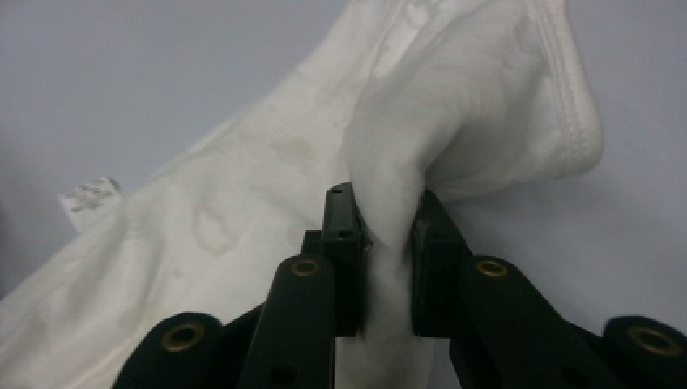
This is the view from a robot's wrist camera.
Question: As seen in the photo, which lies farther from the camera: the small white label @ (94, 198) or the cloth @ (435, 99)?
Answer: Probably the small white label.

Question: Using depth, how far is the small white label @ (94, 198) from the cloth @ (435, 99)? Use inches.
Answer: Roughly 6.0 inches in a straight line.

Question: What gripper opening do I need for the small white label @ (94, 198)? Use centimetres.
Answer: roughly 2.4 centimetres

